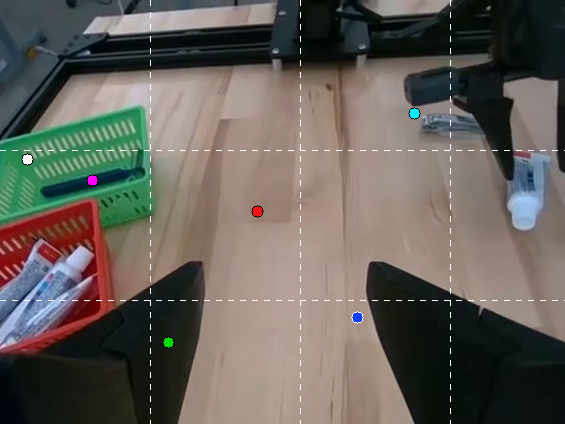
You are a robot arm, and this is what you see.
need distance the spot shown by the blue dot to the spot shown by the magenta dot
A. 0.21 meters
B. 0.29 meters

B

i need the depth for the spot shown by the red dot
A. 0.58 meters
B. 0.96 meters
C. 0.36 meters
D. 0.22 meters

C

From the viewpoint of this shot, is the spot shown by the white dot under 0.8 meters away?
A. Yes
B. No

A

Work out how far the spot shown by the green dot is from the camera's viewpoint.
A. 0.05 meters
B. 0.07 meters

B

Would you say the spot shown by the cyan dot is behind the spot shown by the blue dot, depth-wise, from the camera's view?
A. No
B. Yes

B

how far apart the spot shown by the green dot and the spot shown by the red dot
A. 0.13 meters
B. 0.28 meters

B

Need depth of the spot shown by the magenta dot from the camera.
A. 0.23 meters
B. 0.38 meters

B

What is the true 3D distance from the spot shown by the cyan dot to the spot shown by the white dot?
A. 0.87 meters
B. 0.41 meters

B

